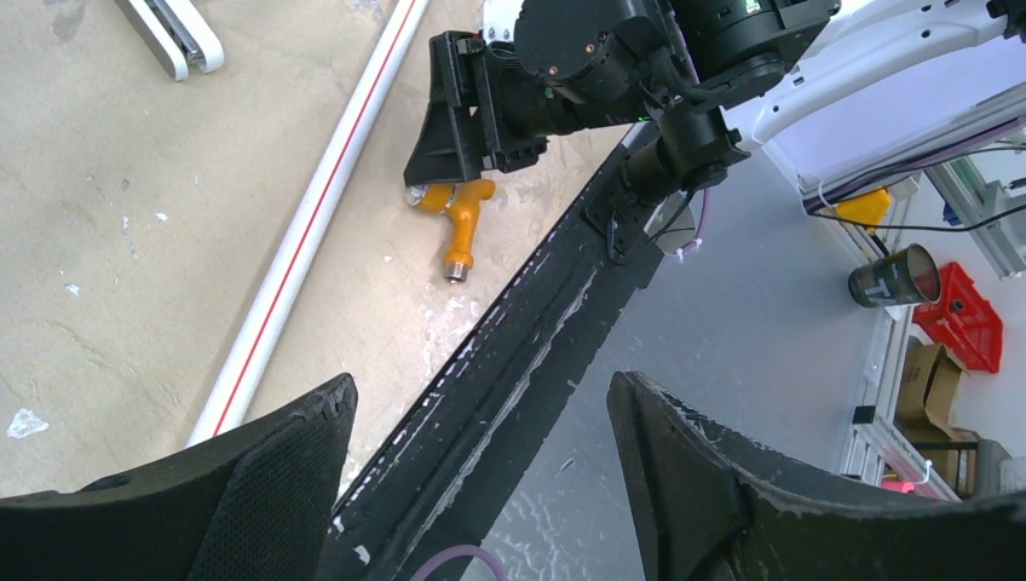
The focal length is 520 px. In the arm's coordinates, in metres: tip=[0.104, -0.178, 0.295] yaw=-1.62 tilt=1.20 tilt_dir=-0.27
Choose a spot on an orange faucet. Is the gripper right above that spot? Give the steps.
Orange faucet: at (450, 200)
Spot straight below the gripper: (320, 430)
Error right in the picture ≈ 0.084 m
Error up in the picture ≈ 0.199 m
Picture right, in the arm's axes = (cos(yaw), sin(yaw)) = (cos(-1.62), sin(-1.62)) = (-0.049, -0.999)
Picture up, in the arm's axes = (-sin(yaw), cos(yaw)) = (0.999, -0.049)
Move = error right · picture right + error up · picture up = 0.084 · (-0.049, -0.999) + 0.199 · (0.999, -0.049) = (0.195, -0.094) m
Goal = tip + move = (0.104, -0.178) + (0.195, -0.094) = (0.299, -0.272) m
Length of the move = √(0.195² + (-0.094)²) = 0.216 m
Lined up (within 0.02 m)? 0.216 ≥ 0.02, so no
